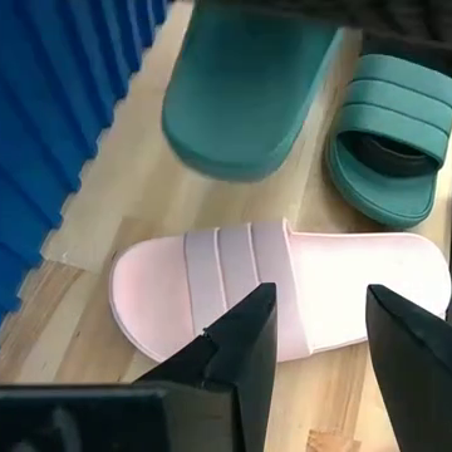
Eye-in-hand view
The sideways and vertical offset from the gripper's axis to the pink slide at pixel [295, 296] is 0.5 cm left and 7.0 cm down.
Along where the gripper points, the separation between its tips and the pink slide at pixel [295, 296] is 12.7 cm.
